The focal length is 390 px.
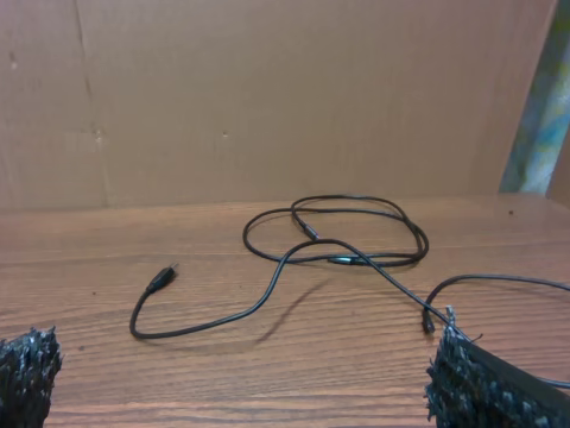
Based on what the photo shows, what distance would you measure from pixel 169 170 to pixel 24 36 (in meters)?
0.27

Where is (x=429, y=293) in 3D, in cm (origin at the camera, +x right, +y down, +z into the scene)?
(15.4, 8.5, 43.2)

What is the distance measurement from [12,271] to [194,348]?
26.8 centimetres

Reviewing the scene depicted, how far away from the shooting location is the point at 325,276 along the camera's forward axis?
451 millimetres

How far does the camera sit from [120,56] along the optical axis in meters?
0.52

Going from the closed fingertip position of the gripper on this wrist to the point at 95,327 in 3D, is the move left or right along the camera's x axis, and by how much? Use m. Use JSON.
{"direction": "left", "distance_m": 0.174}

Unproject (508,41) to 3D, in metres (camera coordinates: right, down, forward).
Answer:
(0.329, -0.256, 0.597)

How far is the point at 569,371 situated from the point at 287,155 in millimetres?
424

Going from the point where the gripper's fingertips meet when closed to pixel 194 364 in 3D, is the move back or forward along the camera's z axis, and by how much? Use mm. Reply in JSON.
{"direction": "forward", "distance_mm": 229}

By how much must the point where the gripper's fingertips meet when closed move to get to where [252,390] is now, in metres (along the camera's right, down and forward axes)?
(-0.017, 0.105, 0.209)

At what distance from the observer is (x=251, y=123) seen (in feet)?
1.93

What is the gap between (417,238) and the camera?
1.763 ft

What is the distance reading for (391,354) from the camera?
0.35 m

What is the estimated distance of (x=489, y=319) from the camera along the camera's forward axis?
396 millimetres

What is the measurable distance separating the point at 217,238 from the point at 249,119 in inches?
7.53

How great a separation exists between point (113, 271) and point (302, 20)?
1.376 ft

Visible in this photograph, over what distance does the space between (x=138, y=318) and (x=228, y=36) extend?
0.39m

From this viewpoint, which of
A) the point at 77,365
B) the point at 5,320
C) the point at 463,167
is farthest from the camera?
the point at 463,167

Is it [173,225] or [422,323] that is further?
[173,225]

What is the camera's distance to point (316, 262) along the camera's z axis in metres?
0.48

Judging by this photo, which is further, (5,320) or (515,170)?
(515,170)

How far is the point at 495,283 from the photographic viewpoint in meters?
0.45

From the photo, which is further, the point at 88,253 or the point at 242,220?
the point at 242,220

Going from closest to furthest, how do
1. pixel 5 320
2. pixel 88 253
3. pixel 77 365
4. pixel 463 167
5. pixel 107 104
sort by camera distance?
pixel 77 365 → pixel 5 320 → pixel 88 253 → pixel 107 104 → pixel 463 167

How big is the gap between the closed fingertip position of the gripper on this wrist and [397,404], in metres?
0.25

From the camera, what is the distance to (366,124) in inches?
24.29

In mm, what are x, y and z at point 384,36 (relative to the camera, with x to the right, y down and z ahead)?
(141, -255, 566)
